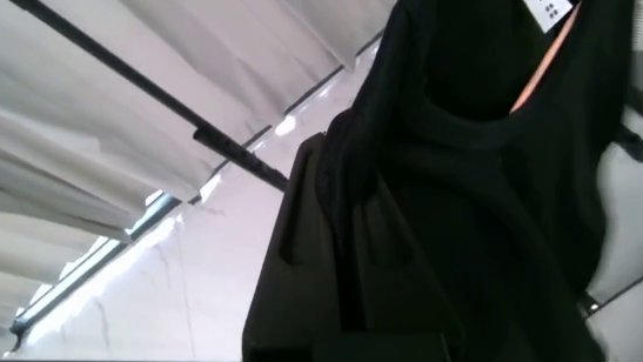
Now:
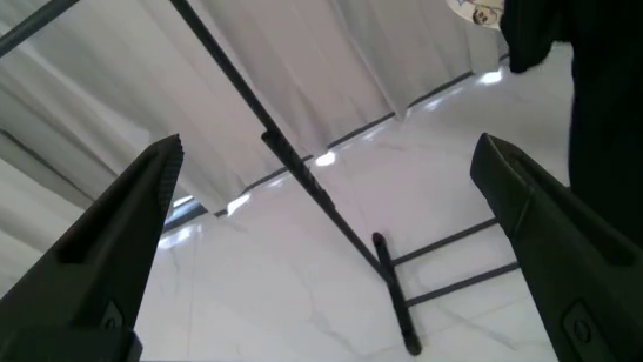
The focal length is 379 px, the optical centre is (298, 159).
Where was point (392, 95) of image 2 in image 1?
[336, 49]
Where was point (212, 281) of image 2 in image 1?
[200, 268]
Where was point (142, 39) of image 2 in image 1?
[61, 46]
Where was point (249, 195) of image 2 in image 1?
[220, 176]
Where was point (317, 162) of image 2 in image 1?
[277, 132]
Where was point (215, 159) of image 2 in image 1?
[175, 149]
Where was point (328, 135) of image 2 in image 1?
[282, 101]
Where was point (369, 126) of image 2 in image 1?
[322, 82]
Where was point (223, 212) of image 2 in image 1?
[197, 198]
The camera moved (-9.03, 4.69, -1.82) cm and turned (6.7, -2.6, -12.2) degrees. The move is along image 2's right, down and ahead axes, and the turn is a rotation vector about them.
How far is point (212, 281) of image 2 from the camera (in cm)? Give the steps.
In image 1: (200, 268)
Lens distortion: small
Without the rotation = (200, 268) rotated by (-6.7, 2.6, 12.2) degrees = (189, 293)
Disparity in x = 189 − 212 = -23 px
Pixels from centre = 189 − 298 = -109 px
Depth = (focal length × move right − pixels from centre × move ahead) ÷ disparity = (379 × (-9.03) − (-109) × (-1.82)) ÷ (-23) = (-3422.37 − 198.38) ÷ (-23) = -3620.75 ÷ (-23) = 157.4 cm
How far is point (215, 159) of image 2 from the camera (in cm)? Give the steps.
In image 1: (175, 149)
Lens distortion: small
Without the rotation = (175, 149) rotated by (-6.7, 2.6, 12.2) degrees = (194, 169)
Disparity in x = 194 − 215 = -21 px
Pixels from centre = 194 − 298 = -104 px
Depth = (focal length × move right − pixels from centre × move ahead) ÷ disparity = (379 × (-9.03) − (-104) × (-1.82)) ÷ (-21) = (-3422.37 − 189.28) ÷ (-21) = -3611.65 ÷ (-21) = 172.0 cm
